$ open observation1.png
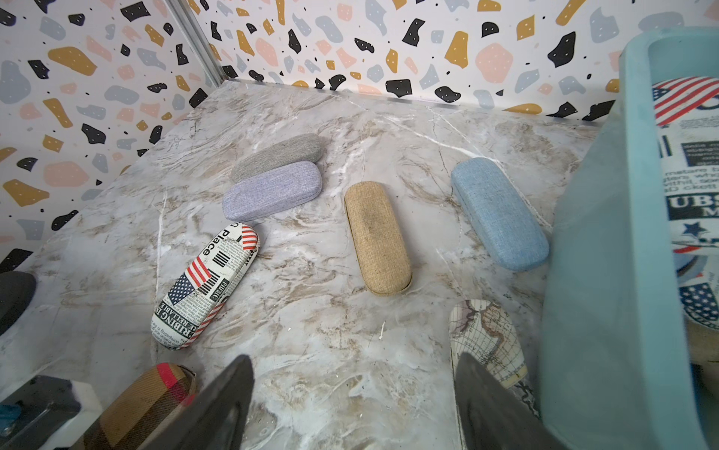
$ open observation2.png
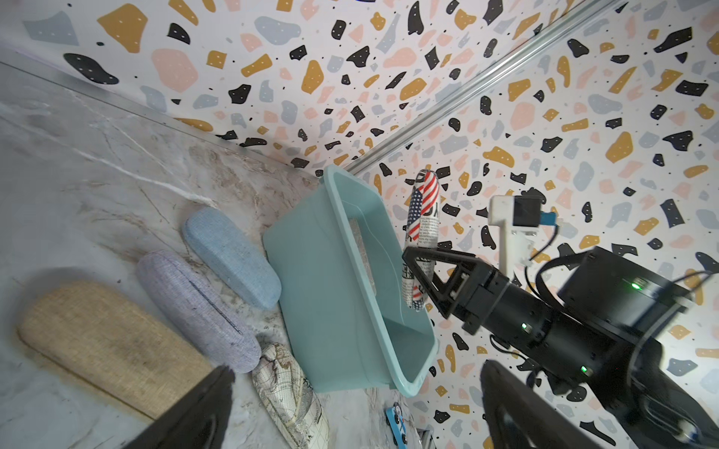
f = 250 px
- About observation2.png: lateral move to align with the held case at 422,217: Right 7.8 cm
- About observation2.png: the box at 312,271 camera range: 37.1 cm
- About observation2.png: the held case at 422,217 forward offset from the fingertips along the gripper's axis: 20.6 cm
